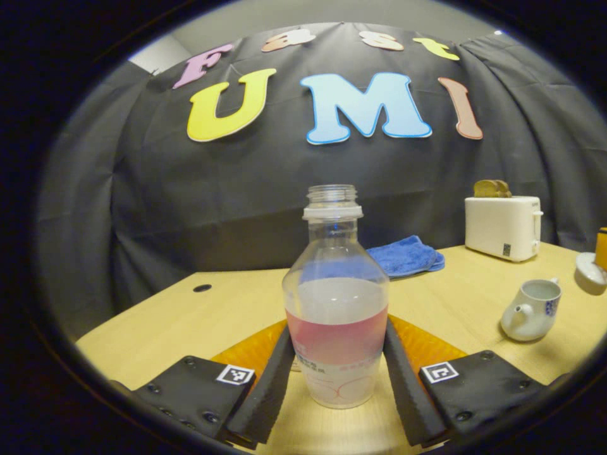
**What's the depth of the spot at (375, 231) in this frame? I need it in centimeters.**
The distance between the lens and the spot at (375, 231) is 54.7 cm.

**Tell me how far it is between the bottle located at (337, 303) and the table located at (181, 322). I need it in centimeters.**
The segment joining the bottle located at (337, 303) and the table located at (181, 322) has a length of 40.1 cm.

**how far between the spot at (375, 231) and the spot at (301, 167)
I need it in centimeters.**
Going straight from the spot at (375, 231) to the spot at (301, 167) covers 29.4 cm.

